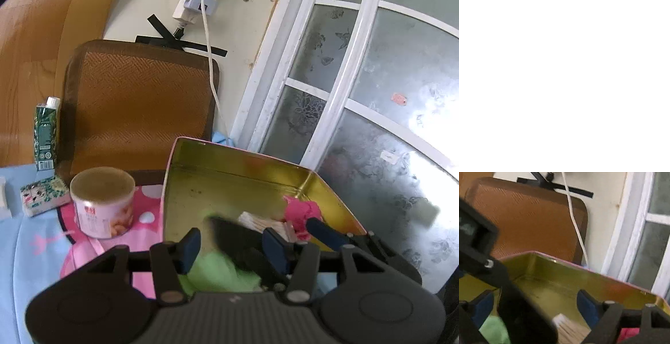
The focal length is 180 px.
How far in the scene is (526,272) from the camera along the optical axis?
1.275 feet

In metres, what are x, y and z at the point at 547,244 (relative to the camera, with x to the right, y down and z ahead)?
(-0.048, -0.037, 0.512)

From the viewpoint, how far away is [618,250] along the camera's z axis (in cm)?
56.8

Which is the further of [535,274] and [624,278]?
[624,278]

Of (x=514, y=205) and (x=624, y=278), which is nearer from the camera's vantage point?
(x=514, y=205)

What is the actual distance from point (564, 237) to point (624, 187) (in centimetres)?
25.7

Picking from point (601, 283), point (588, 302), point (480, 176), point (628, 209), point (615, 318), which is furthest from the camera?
point (628, 209)

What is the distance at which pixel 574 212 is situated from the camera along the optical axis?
510 mm

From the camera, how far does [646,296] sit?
1.149 feet

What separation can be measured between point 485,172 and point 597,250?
41.1 cm

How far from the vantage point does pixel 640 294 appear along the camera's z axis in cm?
35.4

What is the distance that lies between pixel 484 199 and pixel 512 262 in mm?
242

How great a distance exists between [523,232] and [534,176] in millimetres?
163

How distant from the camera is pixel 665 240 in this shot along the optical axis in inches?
16.50

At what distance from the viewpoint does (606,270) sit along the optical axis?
592 mm

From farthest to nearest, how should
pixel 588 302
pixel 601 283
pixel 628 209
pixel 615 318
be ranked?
1. pixel 628 209
2. pixel 601 283
3. pixel 588 302
4. pixel 615 318

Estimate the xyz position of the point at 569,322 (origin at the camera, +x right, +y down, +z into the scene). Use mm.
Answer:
(8, 82, 231)

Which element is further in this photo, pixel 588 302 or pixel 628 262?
pixel 628 262

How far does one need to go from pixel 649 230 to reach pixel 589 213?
0.191 m

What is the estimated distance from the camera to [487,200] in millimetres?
450

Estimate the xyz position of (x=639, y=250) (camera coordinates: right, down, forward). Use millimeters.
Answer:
(225, -19, 528)

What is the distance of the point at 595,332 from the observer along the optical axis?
6.9 centimetres

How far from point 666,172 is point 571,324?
18.57 inches
